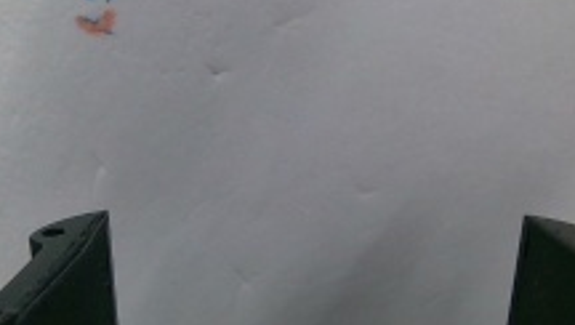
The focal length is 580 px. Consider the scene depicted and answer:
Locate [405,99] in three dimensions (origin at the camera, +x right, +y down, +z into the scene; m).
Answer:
(0.027, -0.014, 0.138)

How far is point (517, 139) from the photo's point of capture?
138 mm

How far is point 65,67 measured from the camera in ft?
0.465

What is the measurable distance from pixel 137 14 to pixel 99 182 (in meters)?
0.042

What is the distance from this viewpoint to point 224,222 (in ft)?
0.474

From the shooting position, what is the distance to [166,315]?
149 mm

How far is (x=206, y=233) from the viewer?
145 mm

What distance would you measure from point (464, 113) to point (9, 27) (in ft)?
0.364

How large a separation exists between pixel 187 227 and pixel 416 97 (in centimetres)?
6.4

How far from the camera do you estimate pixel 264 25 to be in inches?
5.43

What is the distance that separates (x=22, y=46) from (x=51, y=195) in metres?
0.037

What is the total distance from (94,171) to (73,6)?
0.040 m

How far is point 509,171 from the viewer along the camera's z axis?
13.9cm

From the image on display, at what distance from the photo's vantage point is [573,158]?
0.451 ft

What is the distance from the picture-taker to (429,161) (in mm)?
140

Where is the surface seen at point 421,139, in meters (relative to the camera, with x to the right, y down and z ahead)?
(0.031, -0.005, 0.139)

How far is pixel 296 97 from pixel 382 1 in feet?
0.093

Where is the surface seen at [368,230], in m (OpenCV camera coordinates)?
(0.020, 0.017, 0.143)
